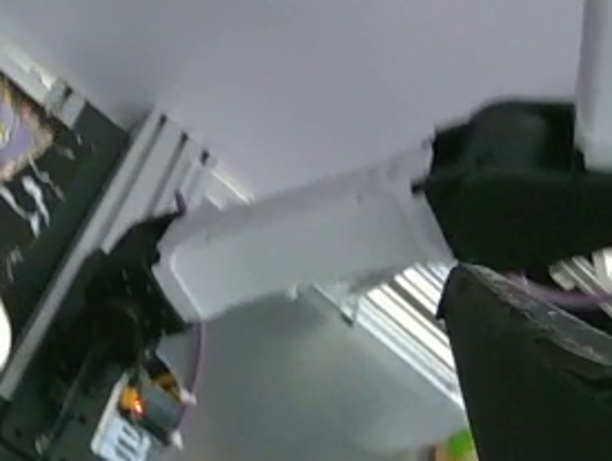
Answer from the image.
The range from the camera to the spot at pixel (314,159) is 92.6 centimetres.
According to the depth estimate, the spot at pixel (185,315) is 58.3 centimetres from the camera.
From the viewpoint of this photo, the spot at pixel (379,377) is 96.8 centimetres away.
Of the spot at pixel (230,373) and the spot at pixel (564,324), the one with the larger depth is the spot at pixel (230,373).
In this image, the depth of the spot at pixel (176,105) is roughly 90.7 centimetres.
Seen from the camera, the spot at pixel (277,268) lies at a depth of 55.7 centimetres.
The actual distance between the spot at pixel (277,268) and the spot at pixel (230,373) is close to 27.4 centimetres.
